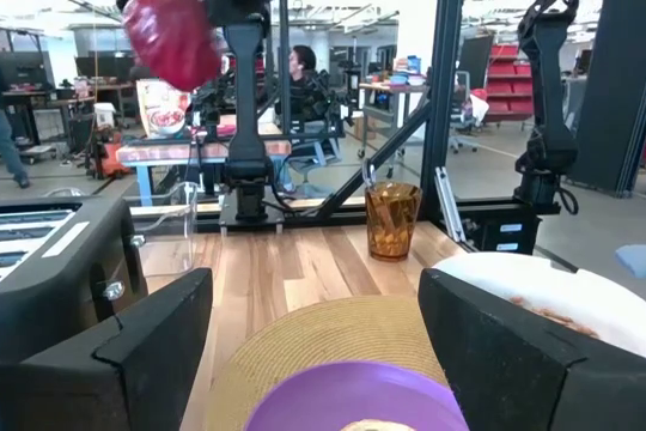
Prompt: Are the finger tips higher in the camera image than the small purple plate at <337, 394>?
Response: yes

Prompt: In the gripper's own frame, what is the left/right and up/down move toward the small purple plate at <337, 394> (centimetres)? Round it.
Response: right: 4 centimetres; down: 22 centimetres

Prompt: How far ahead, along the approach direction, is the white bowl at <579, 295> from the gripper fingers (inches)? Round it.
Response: 10 inches

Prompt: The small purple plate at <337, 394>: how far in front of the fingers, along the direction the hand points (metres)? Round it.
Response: 0.18 metres

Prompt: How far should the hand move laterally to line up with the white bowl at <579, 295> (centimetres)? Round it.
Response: right: 29 centimetres

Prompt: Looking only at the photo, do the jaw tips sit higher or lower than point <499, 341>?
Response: higher

